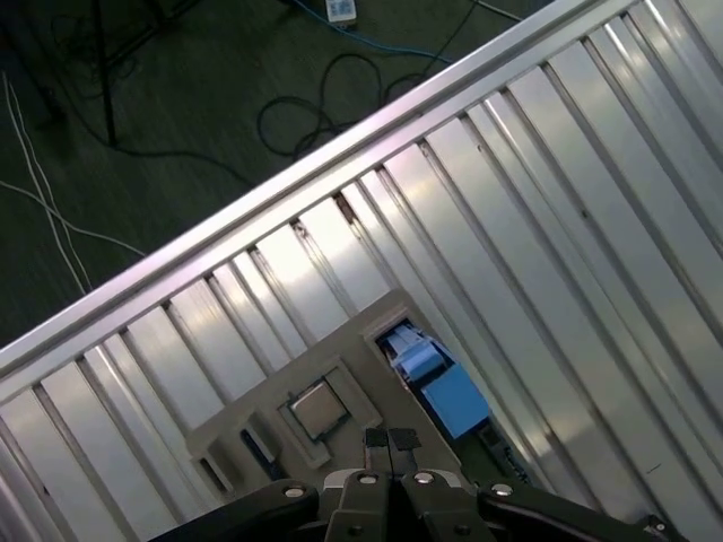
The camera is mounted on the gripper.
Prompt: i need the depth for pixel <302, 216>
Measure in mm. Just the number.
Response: 356

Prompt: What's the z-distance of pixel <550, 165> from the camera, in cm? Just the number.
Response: 36.3

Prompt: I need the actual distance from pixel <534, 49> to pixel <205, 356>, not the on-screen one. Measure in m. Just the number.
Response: 0.363

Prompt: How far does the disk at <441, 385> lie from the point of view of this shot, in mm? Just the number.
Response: 195

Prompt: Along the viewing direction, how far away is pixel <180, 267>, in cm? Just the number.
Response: 35.5

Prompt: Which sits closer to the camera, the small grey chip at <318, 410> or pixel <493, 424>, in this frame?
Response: pixel <493, 424>

